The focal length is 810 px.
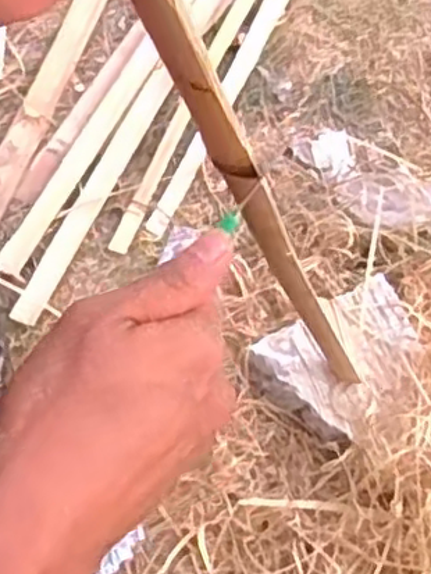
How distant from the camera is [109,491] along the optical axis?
0.892ft

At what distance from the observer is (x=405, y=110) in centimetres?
81.6

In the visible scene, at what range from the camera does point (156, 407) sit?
11.06 inches

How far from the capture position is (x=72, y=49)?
0.827m

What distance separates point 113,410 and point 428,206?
0.525 metres

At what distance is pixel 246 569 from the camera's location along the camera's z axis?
63.4 centimetres

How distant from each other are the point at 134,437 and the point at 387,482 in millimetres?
388

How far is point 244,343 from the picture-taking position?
694 millimetres

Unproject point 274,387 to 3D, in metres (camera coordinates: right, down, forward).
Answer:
(0.049, 0.080, 0.665)

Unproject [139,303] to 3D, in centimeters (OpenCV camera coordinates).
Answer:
(-2.6, 0.5, 29.0)

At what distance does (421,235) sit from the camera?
2.330 ft

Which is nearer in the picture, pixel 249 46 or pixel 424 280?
pixel 424 280

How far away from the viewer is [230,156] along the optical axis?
32.0 centimetres

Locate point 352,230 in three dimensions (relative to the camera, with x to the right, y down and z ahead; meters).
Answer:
(0.123, -0.052, 0.720)

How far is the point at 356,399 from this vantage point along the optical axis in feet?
2.085

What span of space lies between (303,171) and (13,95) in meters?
0.296

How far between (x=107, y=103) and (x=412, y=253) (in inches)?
13.03

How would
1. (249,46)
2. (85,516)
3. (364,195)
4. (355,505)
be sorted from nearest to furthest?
(85,516) → (355,505) → (364,195) → (249,46)

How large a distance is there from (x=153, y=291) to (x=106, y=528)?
0.081 meters

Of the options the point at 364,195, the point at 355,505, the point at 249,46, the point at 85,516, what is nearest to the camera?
the point at 85,516

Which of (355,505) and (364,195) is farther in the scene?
(364,195)
